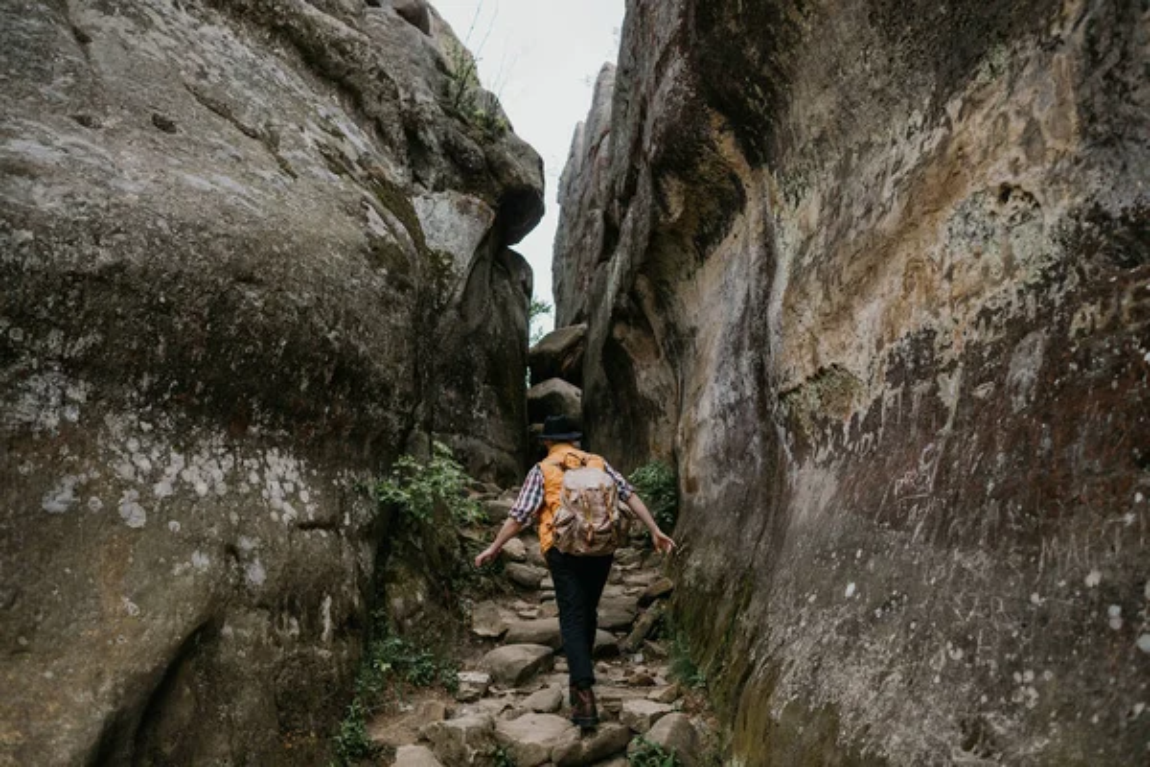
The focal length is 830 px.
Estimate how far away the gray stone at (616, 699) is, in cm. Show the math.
Edge pixels: (596, 698), (645, 696)
Physical span: about 35.6 cm
Span in the image = sqrt((645 - 596)^2 + (698 - 696)^2) = 49 px
Distance = focal length * physical span / span in the image = 830 * 35.6 / 49 = 603.0 cm
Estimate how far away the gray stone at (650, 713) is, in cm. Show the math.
Edge pixels: (620, 710), (673, 710)
Physical span: about 34.7 cm
Span in the image = 673 - 620 = 53 px
Distance = focal length * physical span / span in the image = 830 * 34.7 / 53 = 543.4 cm
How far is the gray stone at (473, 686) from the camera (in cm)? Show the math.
Edge pixels: (456, 684), (491, 684)
Physical span: about 25.2 cm
Span in the image = 491 - 456 = 35 px
Distance = focal length * physical span / span in the image = 830 * 25.2 / 35 = 597.6 cm
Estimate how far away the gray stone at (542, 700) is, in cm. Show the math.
Edge pixels: (522, 709), (563, 695)
Physical span: about 29.9 cm
Span in the image = sqrt((563 - 522)^2 + (709 - 695)^2) = 43 px
Distance = focal length * physical span / span in the image = 830 * 29.9 / 43 = 577.1 cm
